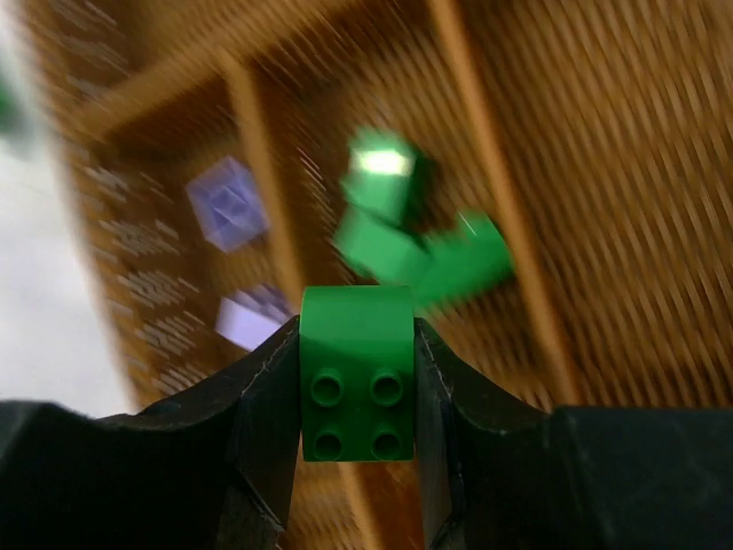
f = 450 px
[request] A robot reported the pale purple lego @ (x=250, y=315) as the less distant object compared with the green brick @ (x=357, y=329). Was that report accurate?
Options: yes | no
[reply] no
[request] Suppose the image were accidentally flipped top-to-bottom. On which side of centre would the wicker tray @ (x=597, y=149) then be, right or left?
Options: right | left
[reply] right
[request] If the only one of the pale purple lego @ (x=250, y=315) and the green brick @ (x=357, y=329) left unmoved is the one nearest the lens, is the green brick @ (x=357, y=329) left unmoved?
Options: no | yes
[reply] yes
